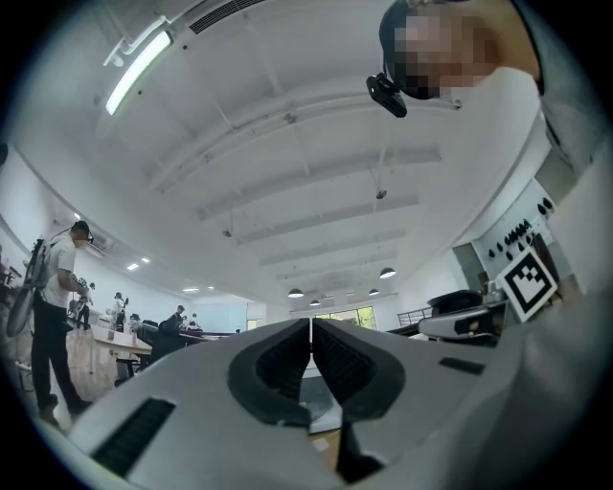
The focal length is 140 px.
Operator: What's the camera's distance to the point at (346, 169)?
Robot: roughly 99.7 inches
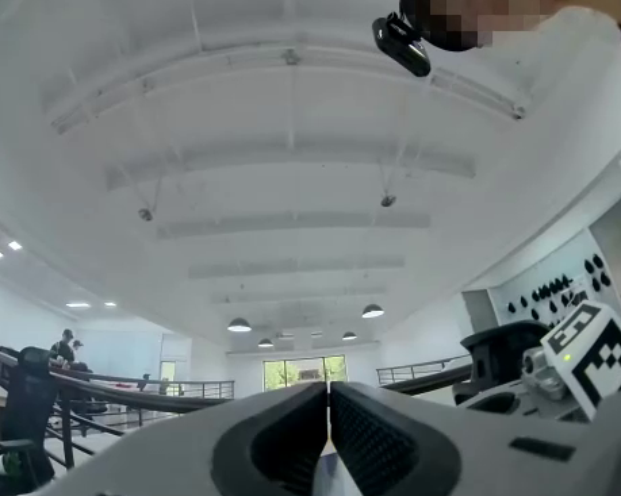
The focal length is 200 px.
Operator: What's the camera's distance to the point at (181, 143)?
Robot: roughly 91.5 inches
